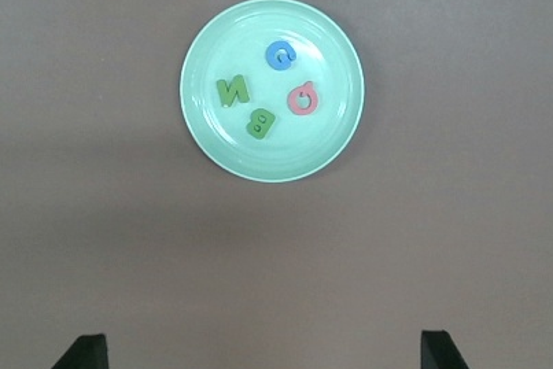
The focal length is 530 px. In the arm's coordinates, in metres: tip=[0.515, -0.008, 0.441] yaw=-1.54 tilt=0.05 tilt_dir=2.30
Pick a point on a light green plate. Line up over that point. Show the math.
Light green plate: pixel (271, 77)
Spot straight below the gripper: (299, 144)
Offset right in the image: about -0.031 m
Offset up in the image: about 0.076 m
Image right, in the arm's axes = (cos(yaw), sin(yaw)) = (cos(-1.54), sin(-1.54)) = (0.031, -1.000)
Image up, in the arm's axes = (-sin(yaw), cos(yaw)) = (1.000, 0.031)
Move = offset right * image right + offset up * image up = -0.031 * (0.031, -1.000) + 0.076 * (1.000, 0.031) = (0.075, 0.033) m
Goal = tip + move = (0.515, -0.008) + (0.075, 0.033) = (0.590, 0.025) m
Length of the move = sqrt(0.075^2 + 0.033^2) = 0.082 m
Lined up already (within 0.02 m)? 0.082 >= 0.02, so no
